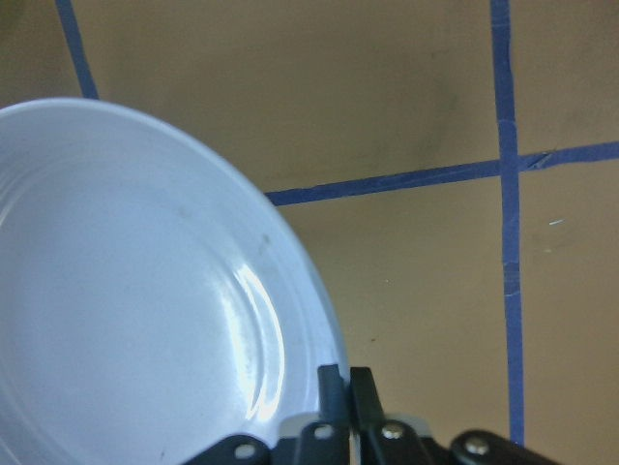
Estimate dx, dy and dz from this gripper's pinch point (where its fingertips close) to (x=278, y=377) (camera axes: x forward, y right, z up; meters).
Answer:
(0.051, -0.027, -0.010)

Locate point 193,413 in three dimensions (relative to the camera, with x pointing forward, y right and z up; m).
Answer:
(0.218, -0.057, -0.087)

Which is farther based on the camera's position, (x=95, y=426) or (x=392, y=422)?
(x=95, y=426)

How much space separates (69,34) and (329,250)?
0.679 ft

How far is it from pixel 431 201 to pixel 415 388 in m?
0.138

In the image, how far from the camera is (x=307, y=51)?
0.846 ft

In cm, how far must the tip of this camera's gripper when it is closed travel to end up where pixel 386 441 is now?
5.1

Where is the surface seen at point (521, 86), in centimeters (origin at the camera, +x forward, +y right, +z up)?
(24.8, 11.6, 8.1)

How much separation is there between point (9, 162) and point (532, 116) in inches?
10.18

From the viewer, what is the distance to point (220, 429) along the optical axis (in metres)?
0.217

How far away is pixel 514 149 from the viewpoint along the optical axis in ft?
0.849

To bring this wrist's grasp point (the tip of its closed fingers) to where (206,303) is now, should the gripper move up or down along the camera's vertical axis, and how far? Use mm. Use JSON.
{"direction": "up", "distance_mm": 24}

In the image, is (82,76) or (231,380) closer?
(231,380)

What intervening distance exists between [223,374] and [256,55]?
0.177m

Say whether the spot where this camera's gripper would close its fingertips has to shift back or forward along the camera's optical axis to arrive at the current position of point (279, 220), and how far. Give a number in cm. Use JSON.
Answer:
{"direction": "forward", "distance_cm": 2.2}

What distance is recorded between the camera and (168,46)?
0.266 m

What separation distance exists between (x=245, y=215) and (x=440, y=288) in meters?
0.157

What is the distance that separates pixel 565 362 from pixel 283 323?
209mm

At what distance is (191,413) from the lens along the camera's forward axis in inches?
8.58

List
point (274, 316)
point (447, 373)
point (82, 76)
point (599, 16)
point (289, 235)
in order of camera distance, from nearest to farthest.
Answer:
point (289, 235) < point (274, 316) < point (599, 16) < point (82, 76) < point (447, 373)

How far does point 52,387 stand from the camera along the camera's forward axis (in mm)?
219

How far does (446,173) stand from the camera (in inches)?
10.57

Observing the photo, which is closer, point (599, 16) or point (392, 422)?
point (392, 422)

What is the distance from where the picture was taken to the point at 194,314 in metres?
0.214

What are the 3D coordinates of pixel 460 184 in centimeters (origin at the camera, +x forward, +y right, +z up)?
(26.9, 8.9, 2.9)

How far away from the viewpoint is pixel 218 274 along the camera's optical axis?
0.206 m

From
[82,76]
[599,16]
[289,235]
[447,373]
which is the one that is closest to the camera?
[289,235]
